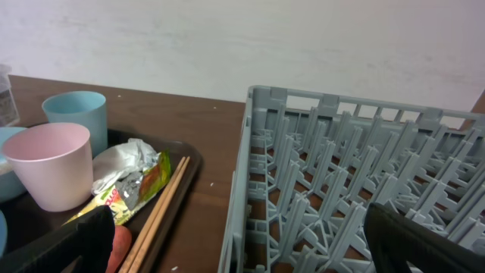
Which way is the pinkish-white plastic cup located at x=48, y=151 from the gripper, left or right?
Going by the photo, left.
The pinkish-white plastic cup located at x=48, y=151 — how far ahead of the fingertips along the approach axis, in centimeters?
18.1 centimeters in the pointing direction.
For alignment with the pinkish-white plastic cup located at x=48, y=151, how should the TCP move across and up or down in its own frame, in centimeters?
Move the gripper 22.9 centimeters to the left and 6.6 centimeters down.
